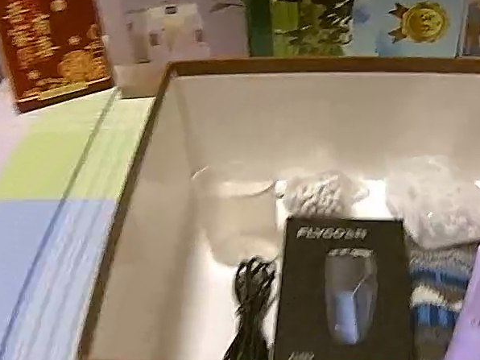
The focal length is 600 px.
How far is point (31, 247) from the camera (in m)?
0.439
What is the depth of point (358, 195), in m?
0.450
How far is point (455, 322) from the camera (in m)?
0.353
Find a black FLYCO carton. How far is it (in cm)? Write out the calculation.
Pixel: (345, 275)
Opposite edges: (280, 291), (410, 293)
Span in pixels = √((410 − 280)² + (293 − 291)²) = 130 px
Real span ≈ 7.6 cm
Distance from the camera = focal length × real span ÷ span in pixels = 600 × 7.6 ÷ 130 = 35.1 cm
